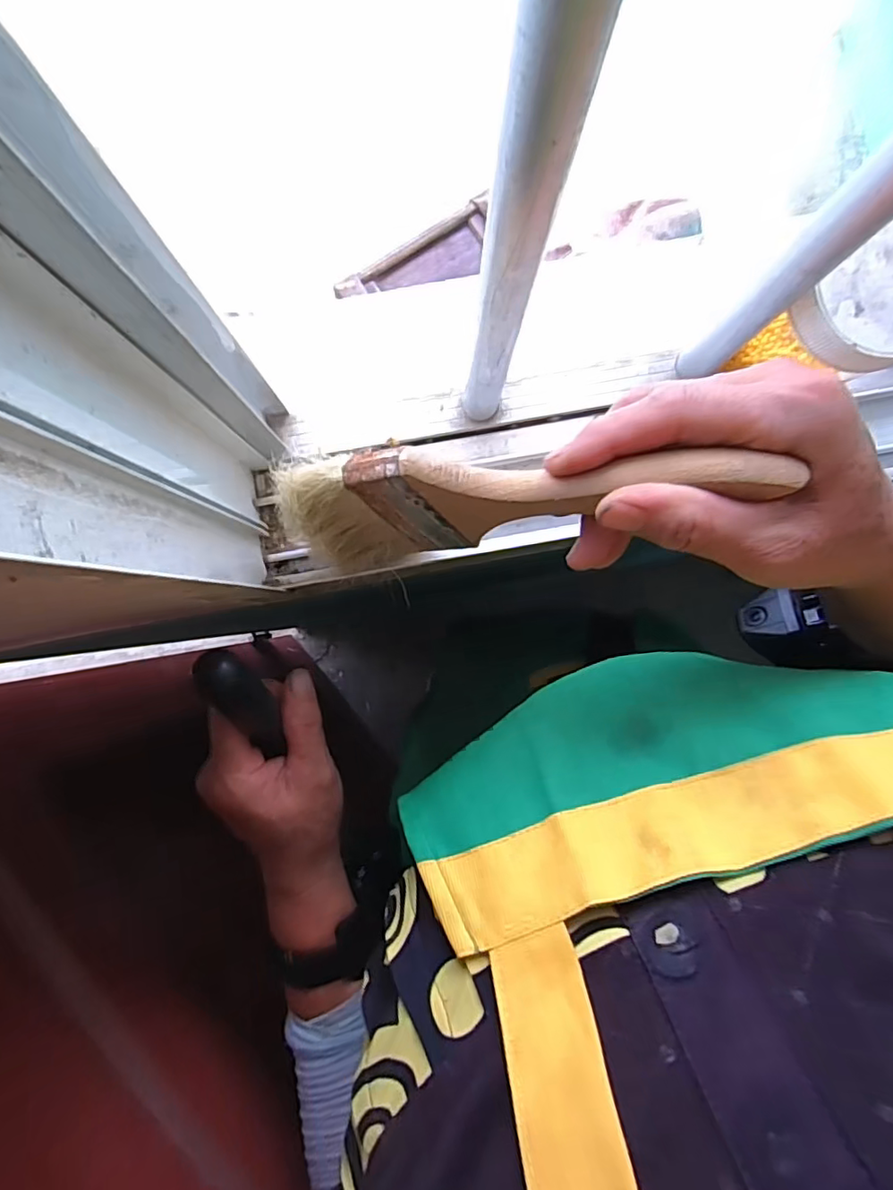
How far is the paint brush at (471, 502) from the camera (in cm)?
22.7
